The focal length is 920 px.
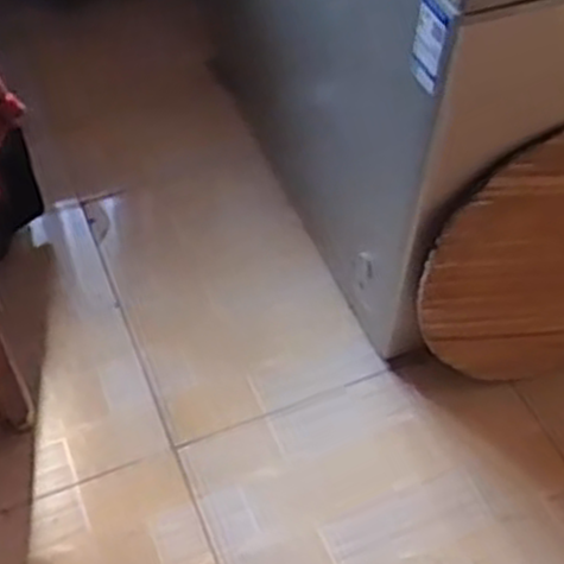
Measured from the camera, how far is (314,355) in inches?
71.97

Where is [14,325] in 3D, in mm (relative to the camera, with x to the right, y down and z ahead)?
(-512, 80, 1778)

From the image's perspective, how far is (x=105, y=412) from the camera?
65.32 inches

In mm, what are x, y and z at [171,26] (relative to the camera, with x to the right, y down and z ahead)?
(-274, -635, 2222)

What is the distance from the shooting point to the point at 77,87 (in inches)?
88.88

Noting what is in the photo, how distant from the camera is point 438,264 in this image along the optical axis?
150.8 centimetres

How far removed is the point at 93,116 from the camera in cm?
224.2

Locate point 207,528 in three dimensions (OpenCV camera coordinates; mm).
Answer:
(-122, 391, 1549)

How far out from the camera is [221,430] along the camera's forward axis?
163.6 centimetres

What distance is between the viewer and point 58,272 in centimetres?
186.3

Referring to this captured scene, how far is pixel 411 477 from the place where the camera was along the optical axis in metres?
1.605

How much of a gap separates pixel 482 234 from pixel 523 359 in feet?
1.050

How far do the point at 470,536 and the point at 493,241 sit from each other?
1.544ft

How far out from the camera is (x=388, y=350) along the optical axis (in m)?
1.698

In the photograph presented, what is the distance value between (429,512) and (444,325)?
0.997ft

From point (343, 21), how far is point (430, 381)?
663 mm
